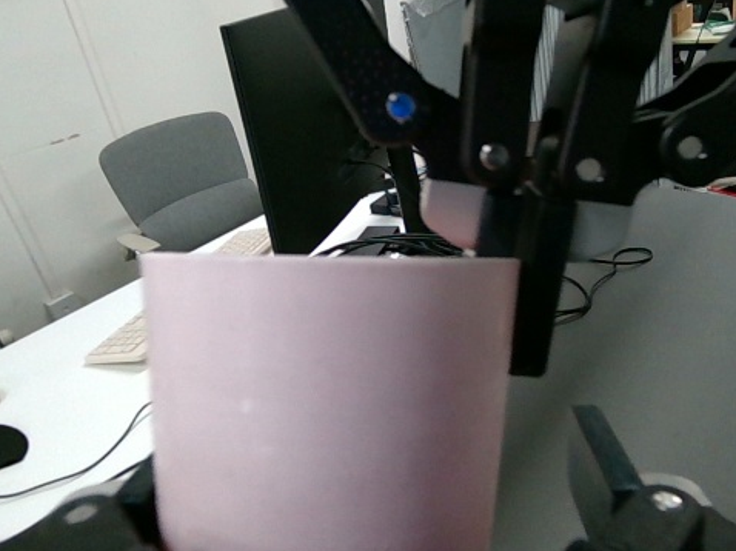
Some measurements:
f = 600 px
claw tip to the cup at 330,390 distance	8.1cm.
